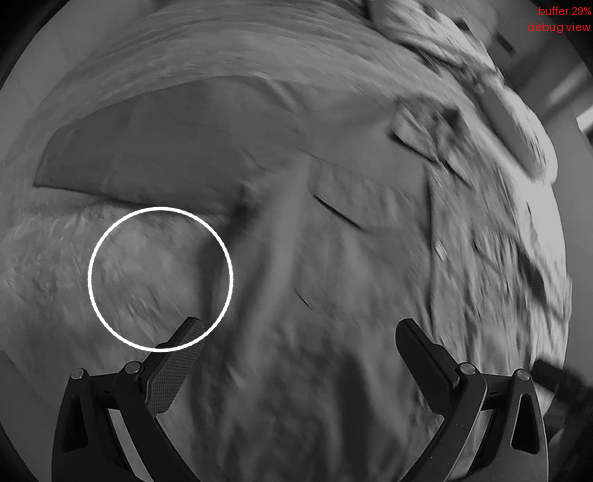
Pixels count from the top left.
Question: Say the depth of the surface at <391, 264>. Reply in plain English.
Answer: Depth: 23.3 cm.

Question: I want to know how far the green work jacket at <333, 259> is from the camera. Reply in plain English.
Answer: Maybe 22.1 cm.

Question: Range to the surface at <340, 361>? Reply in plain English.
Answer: Estimated at 18.7 cm.

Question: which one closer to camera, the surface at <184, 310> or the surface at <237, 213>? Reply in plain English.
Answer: The surface at <184, 310>, I think.

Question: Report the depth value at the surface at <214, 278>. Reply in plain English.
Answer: The surface at <214, 278> sits about 19.6 cm away.

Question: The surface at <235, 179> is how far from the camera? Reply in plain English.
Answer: The surface at <235, 179> sits about 21.4 cm away.

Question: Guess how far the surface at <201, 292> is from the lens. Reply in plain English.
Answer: Looks like 19.1 cm.

